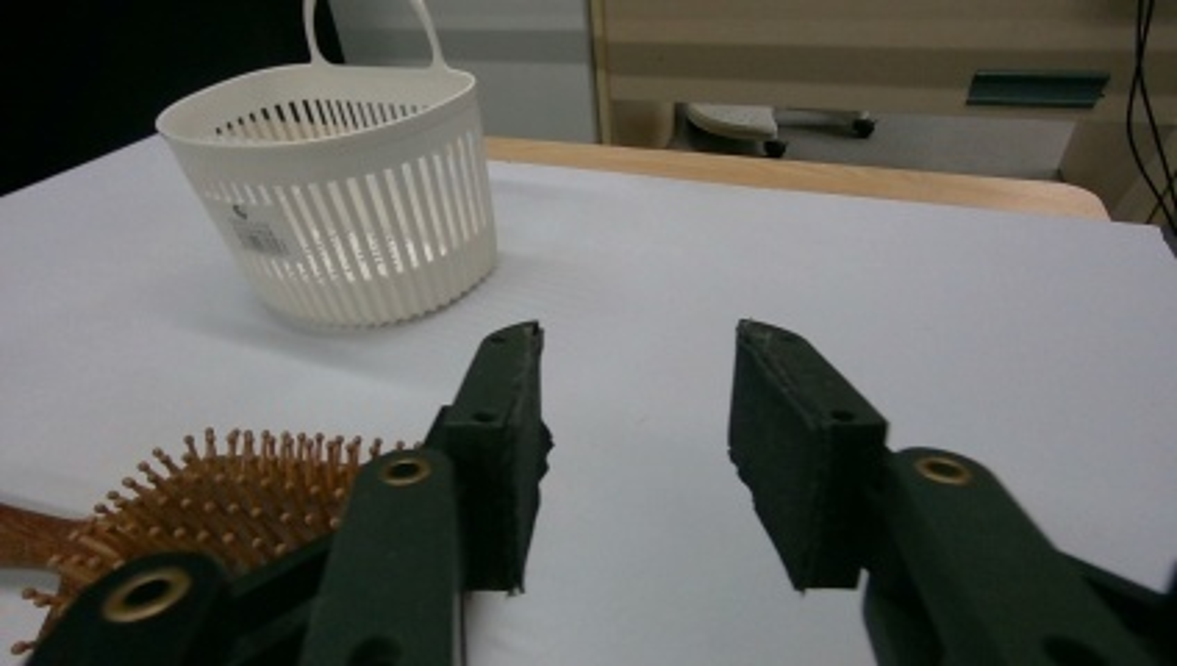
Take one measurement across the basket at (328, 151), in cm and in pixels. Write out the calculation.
True span ≈ 14.1 cm
Edges: (225, 242), (475, 93)
Apparent span = √((475 − 225)² + (242 − 93)²) = 291 px
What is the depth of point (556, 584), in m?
0.188
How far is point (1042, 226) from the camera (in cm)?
32.7
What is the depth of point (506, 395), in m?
0.079
